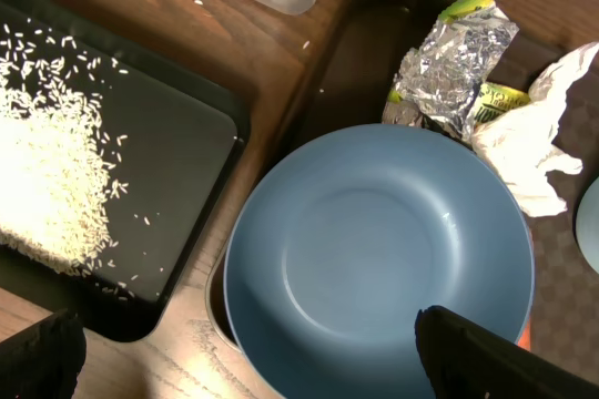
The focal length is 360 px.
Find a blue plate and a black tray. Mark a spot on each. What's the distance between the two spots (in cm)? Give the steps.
Blue plate: at (382, 233), depth ≈ 27.7 cm
Black tray: at (180, 115), depth ≈ 27.3 cm
Gap in the image plane ≈ 17.8 cm
Depth gap = 27.7 − 27.3 = 0.4 cm
Distance = √(gap in the image plane² + depth gap²) = √(17.8² + 0.4²) = 17.8 cm
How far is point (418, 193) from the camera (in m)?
0.268
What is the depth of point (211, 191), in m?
0.277
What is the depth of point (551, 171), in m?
0.276
